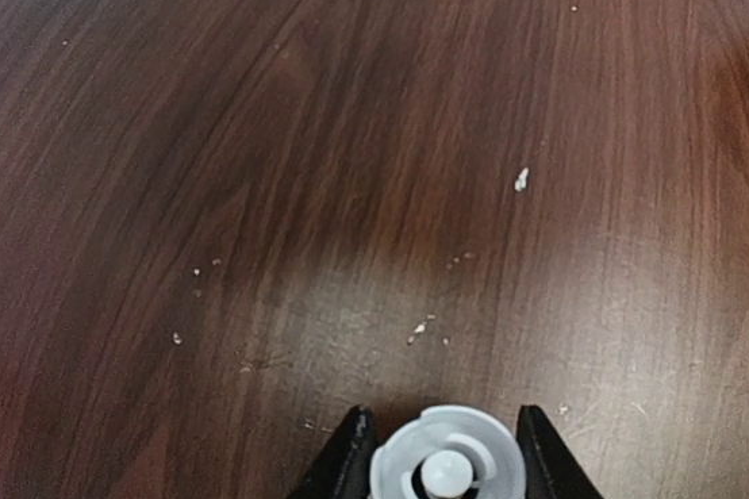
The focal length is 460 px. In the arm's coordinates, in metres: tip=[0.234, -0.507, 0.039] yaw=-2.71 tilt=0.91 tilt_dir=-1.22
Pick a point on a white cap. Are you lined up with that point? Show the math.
White cap: at (448, 472)
Where the gripper would land if it went straight down: (445, 428)
Gap right in the picture ≈ -0.001 m
Gap up in the picture ≈ -0.009 m
Picture right, in the arm's axes = (cos(yaw), sin(yaw)) = (cos(-2.71), sin(-2.71)) = (-0.908, -0.418)
Picture up, in the arm's axes = (-sin(yaw), cos(yaw)) = (0.418, -0.908)
Move = gap right · picture right + gap up · picture up = -0.001 · (-0.908, -0.418) + (-0.009) · (0.418, -0.908) = (-0.003, 0.009) m
New position = tip + move = (0.234, -0.507) + (-0.003, 0.009) = (0.231, -0.498) m
Length of the move = √((-0.003)² + 0.009²) = 0.009 m
Lined up (within 0.02 m)? 0.009 < 0.02, so yes
